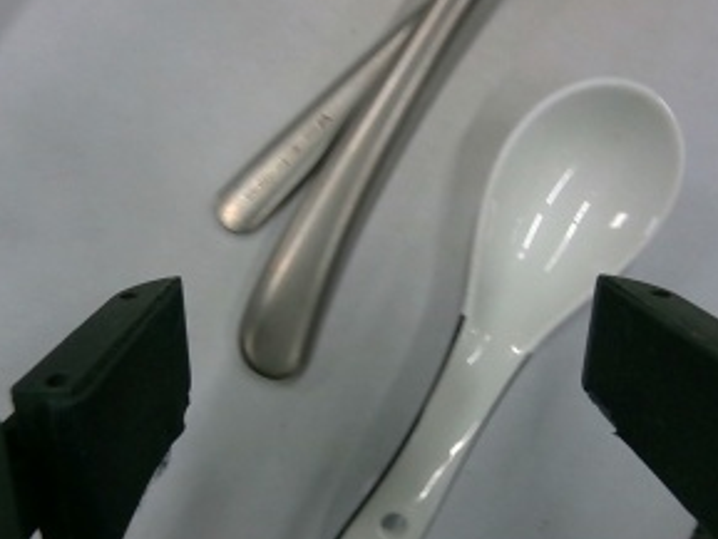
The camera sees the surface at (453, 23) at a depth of 5.9 in.
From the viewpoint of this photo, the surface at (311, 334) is 5.4 in away.
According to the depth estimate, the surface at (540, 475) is 5.5 in from the camera.
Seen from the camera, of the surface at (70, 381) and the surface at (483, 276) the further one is the surface at (483, 276).
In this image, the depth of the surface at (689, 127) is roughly 6.0 in.
